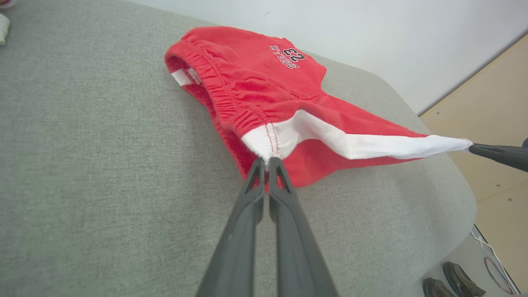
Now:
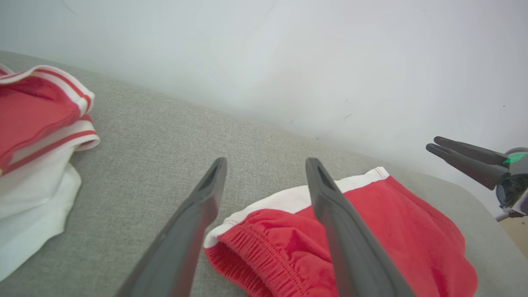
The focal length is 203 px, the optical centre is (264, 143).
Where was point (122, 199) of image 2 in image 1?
[49, 35]
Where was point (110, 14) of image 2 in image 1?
out of view
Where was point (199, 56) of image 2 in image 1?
out of view
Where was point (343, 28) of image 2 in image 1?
out of view
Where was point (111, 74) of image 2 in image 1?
out of view
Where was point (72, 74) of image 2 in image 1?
out of view
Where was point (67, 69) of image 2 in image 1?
out of view
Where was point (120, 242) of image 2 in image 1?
[54, 54]
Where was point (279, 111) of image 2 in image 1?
[199, 15]
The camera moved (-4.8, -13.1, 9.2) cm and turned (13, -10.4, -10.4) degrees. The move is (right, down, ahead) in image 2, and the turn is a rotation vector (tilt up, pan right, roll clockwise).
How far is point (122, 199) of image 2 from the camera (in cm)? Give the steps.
In image 1: (49, 35)
Lens distortion: too large to triangulate
Depth by eye ≈ 14.7 cm
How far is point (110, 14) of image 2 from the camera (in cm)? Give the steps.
In image 1: out of view, so can't triangulate
Depth by eye ≈ 30.9 cm
